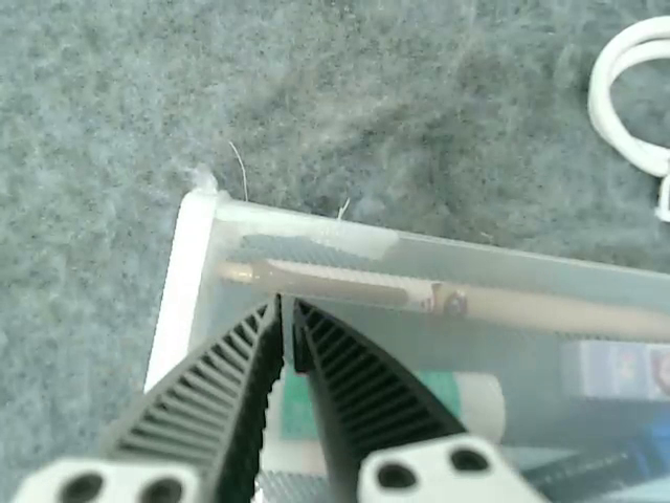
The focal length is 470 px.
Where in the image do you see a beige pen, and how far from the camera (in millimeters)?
[345, 286], 150 millimeters

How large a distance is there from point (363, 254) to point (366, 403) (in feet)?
0.235

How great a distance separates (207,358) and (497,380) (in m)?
0.086

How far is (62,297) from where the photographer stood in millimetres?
160

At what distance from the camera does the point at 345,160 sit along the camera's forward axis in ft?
0.562

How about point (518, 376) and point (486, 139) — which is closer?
point (518, 376)

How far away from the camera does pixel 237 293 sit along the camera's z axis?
0.497ft

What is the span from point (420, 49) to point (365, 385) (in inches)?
5.71

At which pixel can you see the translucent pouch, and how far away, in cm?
(191, 257), 15.4 cm

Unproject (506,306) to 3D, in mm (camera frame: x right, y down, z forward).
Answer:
(53, 16, 148)

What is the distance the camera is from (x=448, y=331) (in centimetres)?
14.6

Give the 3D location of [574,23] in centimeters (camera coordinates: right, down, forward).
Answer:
(9.7, -9.4, 19.2)

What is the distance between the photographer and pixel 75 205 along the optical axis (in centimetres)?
17.0

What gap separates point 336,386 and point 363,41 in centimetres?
14.7

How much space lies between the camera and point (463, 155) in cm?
17.3

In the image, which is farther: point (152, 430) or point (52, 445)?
point (52, 445)

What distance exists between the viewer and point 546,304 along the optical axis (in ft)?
0.489

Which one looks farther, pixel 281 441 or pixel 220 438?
pixel 281 441

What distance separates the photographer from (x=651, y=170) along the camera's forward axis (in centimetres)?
16.7
